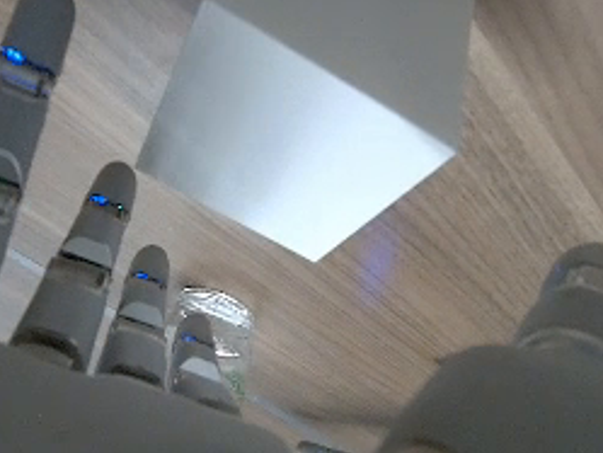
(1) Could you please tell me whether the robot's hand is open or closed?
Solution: Open, with the fingers extended
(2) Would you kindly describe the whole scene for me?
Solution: A grey robotic hand with small blue lights on its fingers reaches over a wood-grain surface. A large silvery-white block stands in front of it, and a clear, shiny object is partly hidden behind one of the fingers.
(3) From where this photo was taken, how far away is the cube located at 316,54?
Solution: 11.8 cm
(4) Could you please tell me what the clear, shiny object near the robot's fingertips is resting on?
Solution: It is resting on a surface with a wood-grain look.
